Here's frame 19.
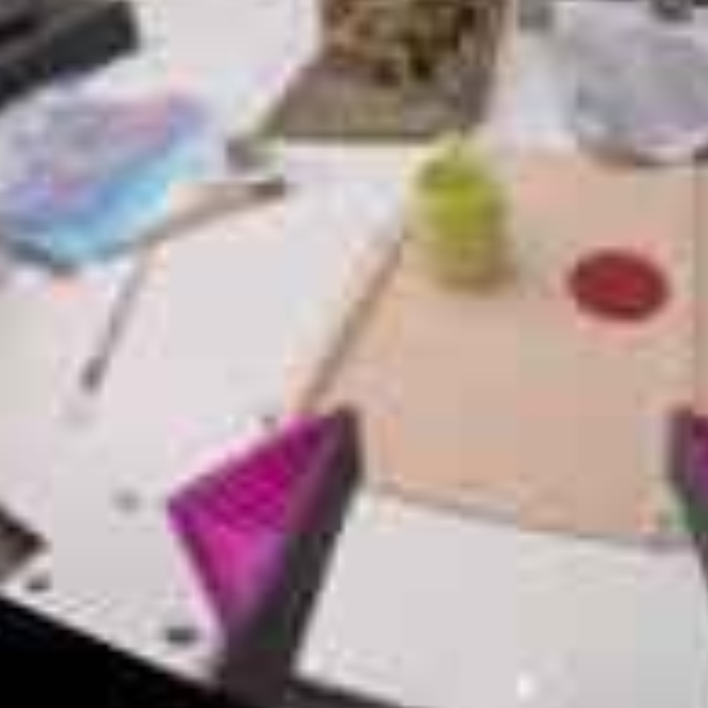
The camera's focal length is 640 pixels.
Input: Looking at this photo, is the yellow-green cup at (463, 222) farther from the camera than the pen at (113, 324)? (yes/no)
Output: no
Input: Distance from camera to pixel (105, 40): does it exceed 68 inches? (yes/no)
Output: no
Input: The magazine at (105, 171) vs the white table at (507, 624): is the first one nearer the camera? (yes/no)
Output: no
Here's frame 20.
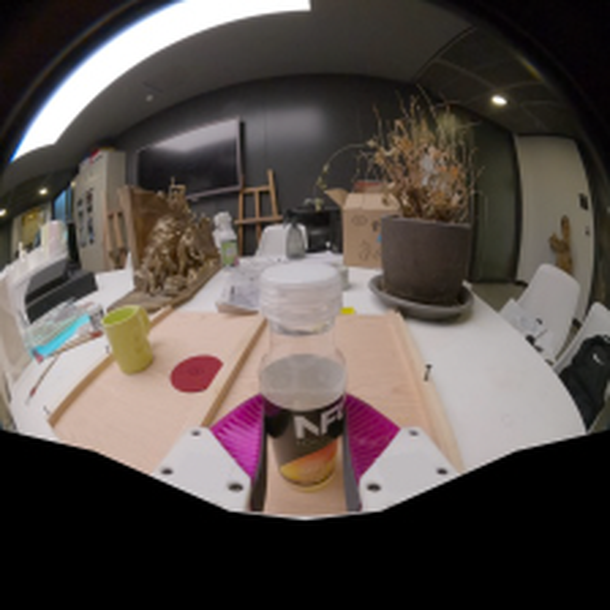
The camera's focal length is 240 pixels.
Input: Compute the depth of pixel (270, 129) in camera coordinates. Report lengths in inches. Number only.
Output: 80.0
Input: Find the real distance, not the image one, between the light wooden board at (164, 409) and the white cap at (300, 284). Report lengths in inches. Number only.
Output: 11.2
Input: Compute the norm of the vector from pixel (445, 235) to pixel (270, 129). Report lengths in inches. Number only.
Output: 98.0
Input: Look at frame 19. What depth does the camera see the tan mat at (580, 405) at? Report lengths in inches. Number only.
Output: 17.9
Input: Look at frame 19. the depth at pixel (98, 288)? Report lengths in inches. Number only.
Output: 24.7
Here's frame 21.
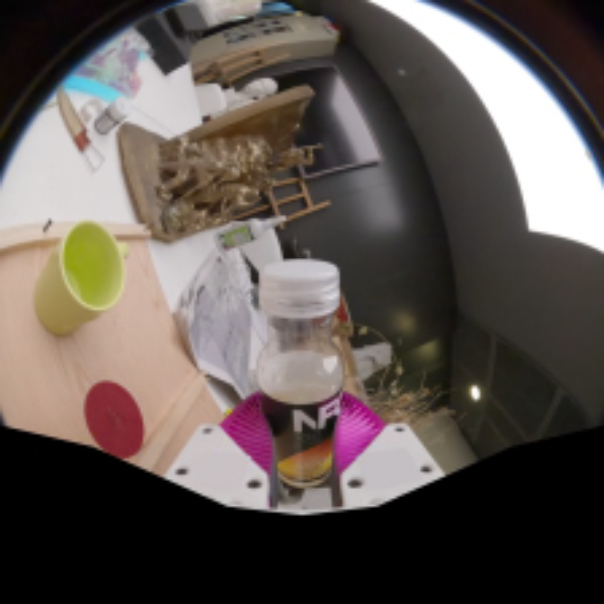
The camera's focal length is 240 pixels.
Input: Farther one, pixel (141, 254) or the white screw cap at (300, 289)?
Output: pixel (141, 254)
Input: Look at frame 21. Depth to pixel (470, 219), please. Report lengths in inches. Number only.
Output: 72.0
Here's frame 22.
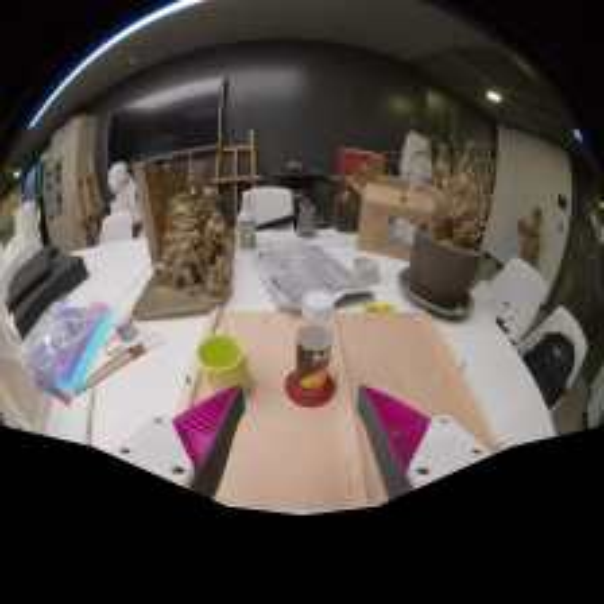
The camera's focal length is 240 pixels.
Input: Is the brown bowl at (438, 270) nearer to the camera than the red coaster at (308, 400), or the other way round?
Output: red coaster
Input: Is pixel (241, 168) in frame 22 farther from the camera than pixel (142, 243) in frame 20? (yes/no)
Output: yes
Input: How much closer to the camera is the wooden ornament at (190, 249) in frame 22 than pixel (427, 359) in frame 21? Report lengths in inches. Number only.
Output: 98.1
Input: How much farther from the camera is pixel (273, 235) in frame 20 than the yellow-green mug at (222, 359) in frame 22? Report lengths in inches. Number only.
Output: 57.7
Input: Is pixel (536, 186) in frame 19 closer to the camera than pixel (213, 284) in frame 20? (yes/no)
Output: yes
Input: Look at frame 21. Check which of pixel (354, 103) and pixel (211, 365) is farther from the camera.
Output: pixel (354, 103)
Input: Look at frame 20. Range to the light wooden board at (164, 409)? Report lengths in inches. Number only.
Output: 9.8
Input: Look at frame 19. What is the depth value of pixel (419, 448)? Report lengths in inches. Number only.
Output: 18.0
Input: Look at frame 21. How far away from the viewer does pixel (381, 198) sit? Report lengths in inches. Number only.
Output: 89.3
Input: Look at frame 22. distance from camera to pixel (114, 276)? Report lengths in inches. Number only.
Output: 27.6
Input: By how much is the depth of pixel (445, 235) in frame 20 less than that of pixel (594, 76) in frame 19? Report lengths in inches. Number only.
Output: 15.8
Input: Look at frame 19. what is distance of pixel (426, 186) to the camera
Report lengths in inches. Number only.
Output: 21.2
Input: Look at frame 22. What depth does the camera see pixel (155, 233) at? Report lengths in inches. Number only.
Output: 20.9
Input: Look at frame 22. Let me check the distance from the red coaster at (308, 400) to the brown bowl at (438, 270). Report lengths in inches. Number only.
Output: 17.9
